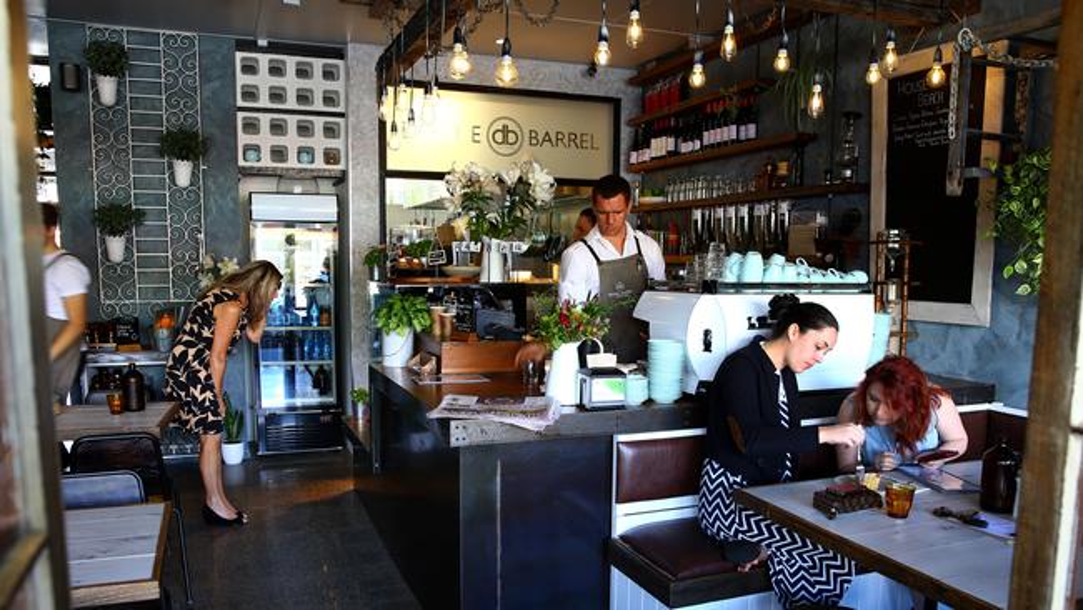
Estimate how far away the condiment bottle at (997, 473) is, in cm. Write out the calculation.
Edge pixels: (1003, 441), (996, 513)
Physical span ≈ 23.0 cm
Span in pixels = √((1003 − 996)² + (513 − 441)²) = 72 px
Focal length ≈ 770 px
Depth = focal length × physical span / span in pixels = 770 × 23.0 / 72 = 246.0 cm
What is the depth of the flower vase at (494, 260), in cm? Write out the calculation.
Edge pixels: (494, 238), (492, 283)
Physical span ≈ 28.6 cm
Span in pixels = √((494 − 492)² + (283 − 238)²) = 45 px
Depth = focal length × physical span / span in pixels = 770 × 28.6 / 45 = 489.4 cm
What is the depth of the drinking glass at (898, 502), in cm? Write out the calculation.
Edge pixels: (899, 482), (899, 518)
Physical span ≈ 11.3 cm
Span in pixels = 518 − 482 = 36 px
Depth = focal length × physical span / span in pixels = 770 × 11.3 / 36 = 241.7 cm
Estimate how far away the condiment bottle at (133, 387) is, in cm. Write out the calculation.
Edge pixels: (130, 363), (137, 411)
Physical span ≈ 25.9 cm
Span in pixels = √((137 − 130)² + (411 − 363)²) = 49 px
Depth = focal length × physical span / span in pixels = 770 × 25.9 / 49 = 407.0 cm
